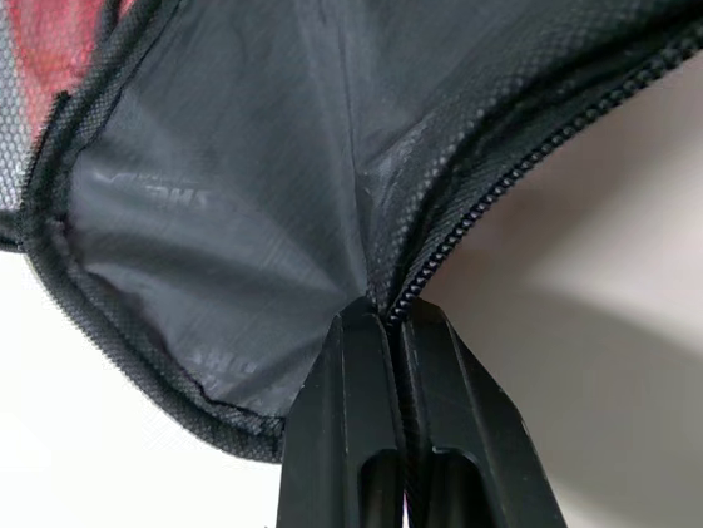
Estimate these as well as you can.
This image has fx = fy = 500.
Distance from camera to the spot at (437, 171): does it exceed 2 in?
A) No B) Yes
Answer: B
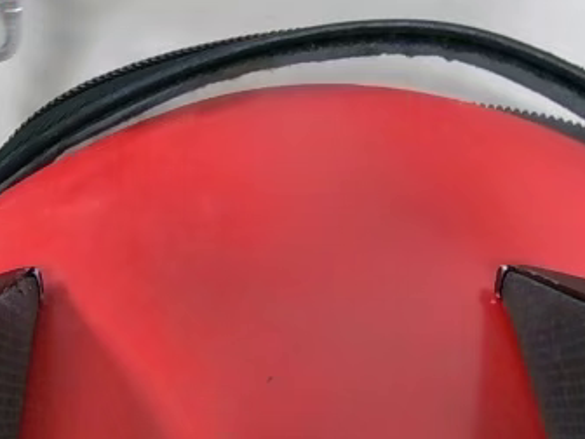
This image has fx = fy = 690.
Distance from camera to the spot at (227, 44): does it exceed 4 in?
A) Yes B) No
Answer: A
